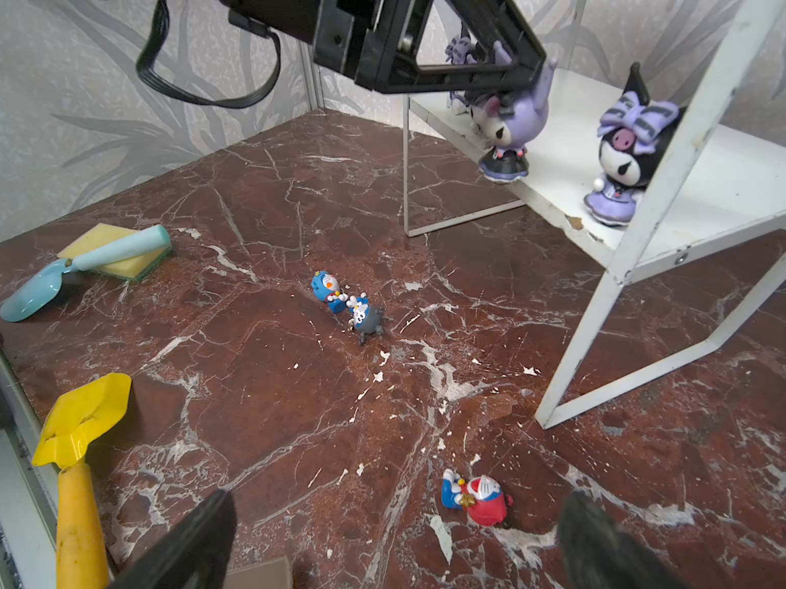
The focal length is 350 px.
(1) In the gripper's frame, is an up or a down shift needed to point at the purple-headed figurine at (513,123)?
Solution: In the gripper's own frame, pointing straight at the purple-headed figurine at (513,123) requires the gripper to move up.
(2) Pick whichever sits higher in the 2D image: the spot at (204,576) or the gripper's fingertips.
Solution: The gripper's fingertips are higher in the 2D image.
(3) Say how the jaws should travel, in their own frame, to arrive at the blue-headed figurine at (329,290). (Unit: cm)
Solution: The fingertips will meet the blue-headed figurine at (329,290) after a gripper-frame move of 6.5 cm left, 6.7 cm down and 28.8 cm forward.
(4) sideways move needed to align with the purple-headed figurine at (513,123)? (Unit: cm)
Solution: 6.8 cm right to line up with the purple-headed figurine at (513,123).
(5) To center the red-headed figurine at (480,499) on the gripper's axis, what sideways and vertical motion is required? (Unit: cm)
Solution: The in-plane displacement from the gripper axis to the red-headed figurine at (480,499) amounts to 6.1 cm right and 12.3 cm down.
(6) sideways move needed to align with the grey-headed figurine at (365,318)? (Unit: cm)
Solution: 2.4 cm left to line up with the grey-headed figurine at (365,318).
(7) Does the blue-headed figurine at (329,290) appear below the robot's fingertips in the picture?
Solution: No.
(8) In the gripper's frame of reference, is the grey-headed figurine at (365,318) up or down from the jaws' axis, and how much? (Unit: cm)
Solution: For the arm to point straight at the grey-headed figurine at (365,318), its up/down shift in the gripper's frame is 7.6 cm down.
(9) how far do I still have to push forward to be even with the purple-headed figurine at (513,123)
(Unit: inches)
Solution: Close to 5.7 in.
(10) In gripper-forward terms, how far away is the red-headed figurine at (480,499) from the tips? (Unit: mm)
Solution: About 90 mm, forward only.
